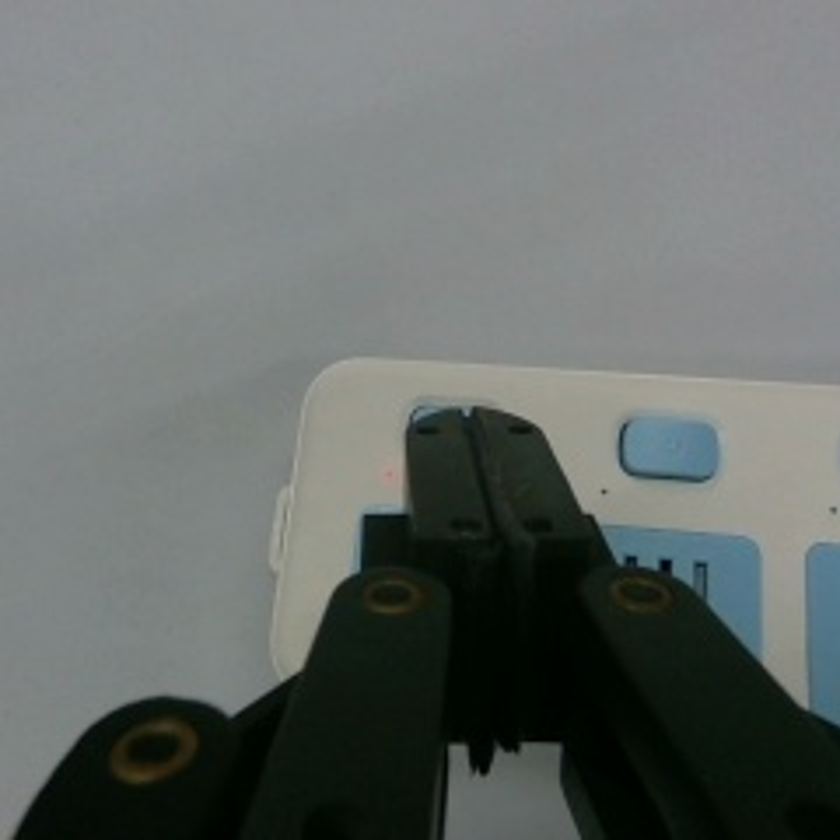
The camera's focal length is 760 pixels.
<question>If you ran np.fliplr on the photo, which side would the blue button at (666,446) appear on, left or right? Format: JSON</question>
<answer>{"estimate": "left"}</answer>
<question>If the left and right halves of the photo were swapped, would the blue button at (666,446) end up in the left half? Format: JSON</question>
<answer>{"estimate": "yes"}</answer>
